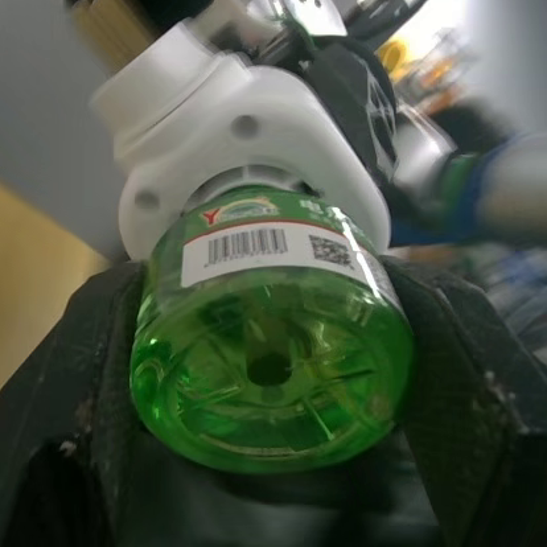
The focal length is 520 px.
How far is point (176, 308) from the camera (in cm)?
7.1
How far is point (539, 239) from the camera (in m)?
0.257
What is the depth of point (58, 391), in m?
0.062
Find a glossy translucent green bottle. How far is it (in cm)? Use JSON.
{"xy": [274, 354], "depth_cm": 7.7}
